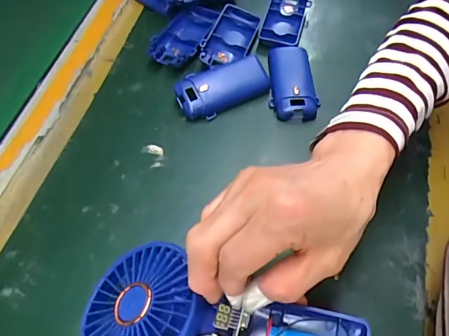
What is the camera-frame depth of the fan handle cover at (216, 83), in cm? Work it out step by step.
Edge pixels: (179, 107), (264, 68)
Real size across the view ~ 9.4 cm
Size in pixels = sqrt((264 - 179)**2 + (107 - 68)**2) = 94 px
Focal length ~ 400 px
Distance = focal length * real size / size in pixels = 400 * 9.4 / 94 = 40.0 cm
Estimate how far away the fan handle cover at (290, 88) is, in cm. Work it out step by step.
Edge pixels: (286, 46), (286, 121)
Real size across the view ~ 7.7 cm
Size in pixels = 121 - 46 = 75 px
Distance = focal length * real size / size in pixels = 400 * 7.7 / 75 = 41.1 cm
